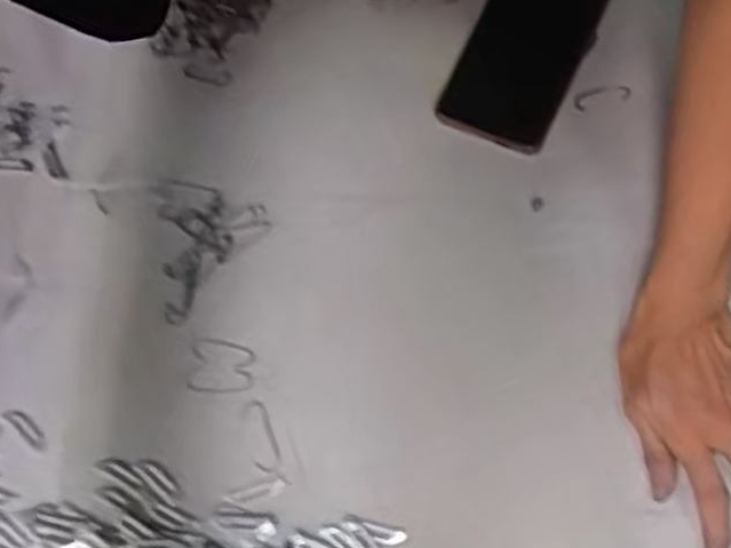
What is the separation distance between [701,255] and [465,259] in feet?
0.525

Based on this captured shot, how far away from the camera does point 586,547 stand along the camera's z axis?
482 millimetres

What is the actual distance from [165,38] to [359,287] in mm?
234

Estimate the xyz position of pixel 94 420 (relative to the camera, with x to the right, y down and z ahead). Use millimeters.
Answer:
(-165, 92, 565)

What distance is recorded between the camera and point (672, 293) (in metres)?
0.460

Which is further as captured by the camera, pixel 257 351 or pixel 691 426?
pixel 257 351

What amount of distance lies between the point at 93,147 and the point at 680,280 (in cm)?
40.3

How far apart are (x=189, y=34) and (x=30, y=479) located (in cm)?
31.5

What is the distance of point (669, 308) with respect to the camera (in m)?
0.464

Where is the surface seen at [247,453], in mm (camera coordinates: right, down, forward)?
(-69, 110, 534)

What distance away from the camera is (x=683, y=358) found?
0.465 m

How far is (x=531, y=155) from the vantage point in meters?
0.547

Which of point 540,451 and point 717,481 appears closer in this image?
point 717,481

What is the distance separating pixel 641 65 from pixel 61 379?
1.416 ft

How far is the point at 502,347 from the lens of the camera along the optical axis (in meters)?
0.533

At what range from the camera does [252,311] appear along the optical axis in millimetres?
559

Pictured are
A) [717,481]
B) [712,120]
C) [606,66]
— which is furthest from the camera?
[606,66]

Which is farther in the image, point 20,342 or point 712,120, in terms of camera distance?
point 20,342

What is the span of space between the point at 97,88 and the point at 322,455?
30.6 centimetres

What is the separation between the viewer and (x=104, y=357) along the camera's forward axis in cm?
57.9

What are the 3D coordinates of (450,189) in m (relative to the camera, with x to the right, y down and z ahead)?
(0.058, -0.056, 0.563)

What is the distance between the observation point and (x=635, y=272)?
20.42 inches

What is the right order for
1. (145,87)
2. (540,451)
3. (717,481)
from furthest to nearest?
(145,87) → (540,451) → (717,481)
